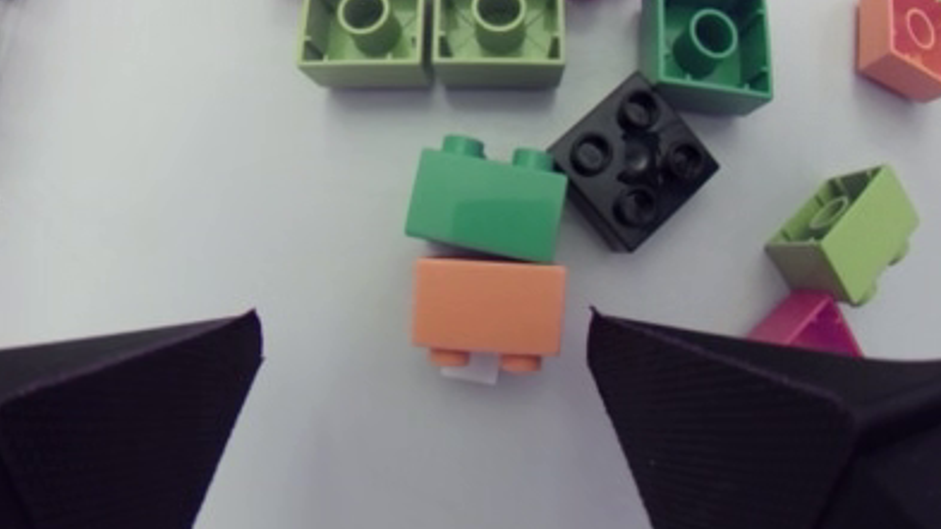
From this vantage point, how far off is the green brick seen at (487, 195)? Answer in millimetres. Answer: 112
From this vantage point, how far off is the orange brick seen at (487, 307)? Answer in millimetres. Answer: 109
From this vantage point, how far off is the black brick seen at (633, 161)? Answer in millimetres. Answer: 121
How wide do my fingers need to spread to hold the orange brick seen at (487, 307)? Answer in millimetres. Answer: 18
how far between the orange brick seen at (487, 307) and the black brick seen at (633, 161)
Answer in millimetres. Answer: 49
Exceeds 7.8 mm in width: the green brick seen at (487, 195)? Return a boolean. Answer: True
